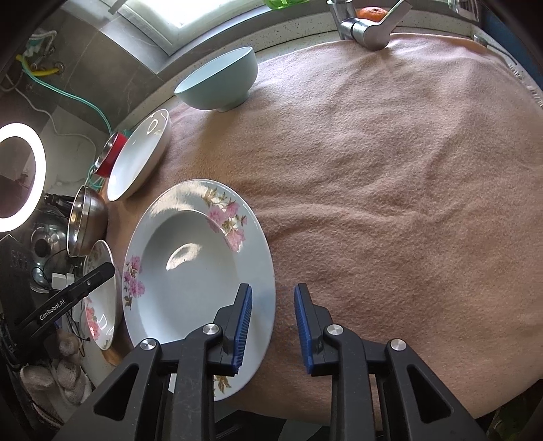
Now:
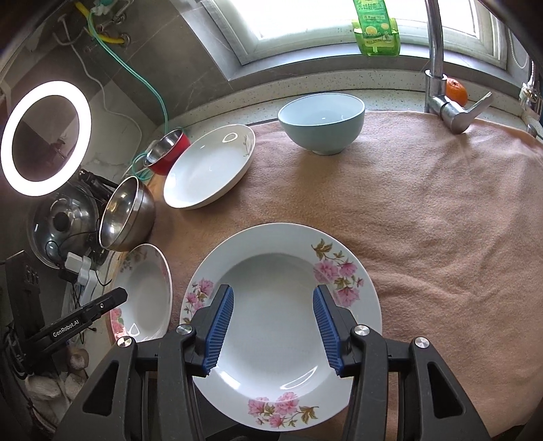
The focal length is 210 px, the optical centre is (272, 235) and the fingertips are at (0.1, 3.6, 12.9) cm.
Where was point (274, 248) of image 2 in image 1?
[176, 210]
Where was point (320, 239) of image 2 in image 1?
[207, 187]
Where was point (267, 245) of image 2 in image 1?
[171, 208]
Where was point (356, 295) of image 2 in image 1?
[241, 236]
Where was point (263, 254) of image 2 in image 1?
[170, 218]
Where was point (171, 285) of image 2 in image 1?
[115, 270]
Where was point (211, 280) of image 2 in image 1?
[137, 255]
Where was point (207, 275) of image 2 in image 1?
[135, 251]
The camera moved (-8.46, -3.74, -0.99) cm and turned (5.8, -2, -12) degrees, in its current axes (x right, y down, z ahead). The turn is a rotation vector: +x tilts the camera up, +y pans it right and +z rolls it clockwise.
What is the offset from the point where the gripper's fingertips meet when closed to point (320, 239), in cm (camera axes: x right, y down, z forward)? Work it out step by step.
In image 1: (207, 187)
Lens distortion: small
Without the rotation = (207, 187) rotated by (-5.8, 2, 12) degrees = (225, 198)
Shift in x = 225 - 320 = -95 px
Pixels from centre = 225 - 272 = -47 px
Depth = (focal length · move right - pixels from centre · move ahead) / shift = (210 · (-8.46) - (-47) · (-0.99)) / (-95) = (-1776.6 - 46.53) / (-95) = -1823.13 / (-95) = 19.2 cm
Right of the camera = (x - centre x) · depth / focal length = (320 - 272) · 19.2 / 210 = 4.4 cm
Down from the camera = (y - centre y) · depth / focal length = (239 - 235) · 19.2 / 210 = 0.4 cm
Offset = (right, down, depth) - fingertips = (4.4, 0.4, 19.2) - (0.1, 3.6, 12.9) = (4.3, -3.2, 6.3) cm
Between the fingers? no
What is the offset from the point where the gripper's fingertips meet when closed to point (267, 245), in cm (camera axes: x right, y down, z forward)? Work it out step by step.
In image 1: (171, 208)
Lens distortion: too large to triangulate
Depth ≈ 20.9 cm
Right of the camera = (x - centre x) · depth / focal length = (267 - 272) · 20.9 / 210 = -0.5 cm
Down from the camera = (y - centre y) · depth / focal length = (245 - 235) · 20.9 / 210 = 1.0 cm
Offset = (right, down, depth) - fingertips = (-0.5, 1.0, 20.9) - (0.1, 3.6, 12.9) = (-0.6, -2.6, 8.0) cm
Between the fingers? no
